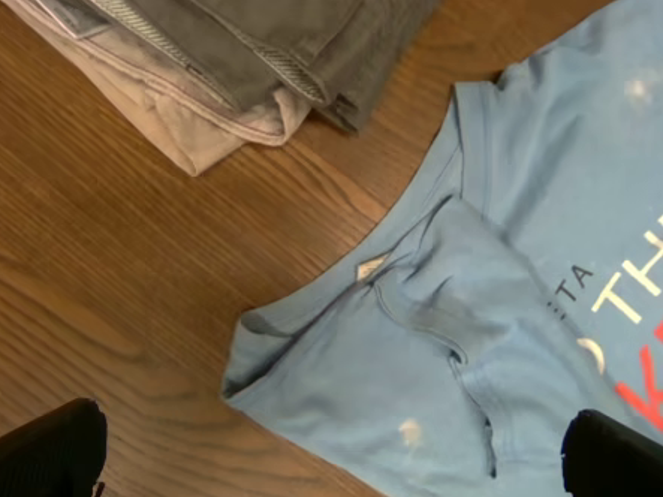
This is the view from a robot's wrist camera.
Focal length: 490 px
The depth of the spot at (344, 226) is 0.307 m.
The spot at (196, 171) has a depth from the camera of 0.274 m.
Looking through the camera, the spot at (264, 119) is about 0.280 m away.
